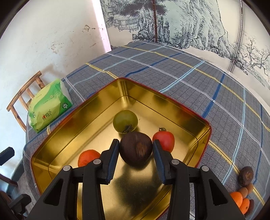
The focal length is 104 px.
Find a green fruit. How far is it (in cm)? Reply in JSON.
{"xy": [125, 120], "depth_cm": 14.5}
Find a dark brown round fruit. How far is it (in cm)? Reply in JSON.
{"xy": [136, 150], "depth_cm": 10.0}
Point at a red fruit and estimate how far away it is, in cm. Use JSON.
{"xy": [164, 141], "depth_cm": 12.6}
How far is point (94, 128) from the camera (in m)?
0.18
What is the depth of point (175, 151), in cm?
14.2
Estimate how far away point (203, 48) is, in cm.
38.7
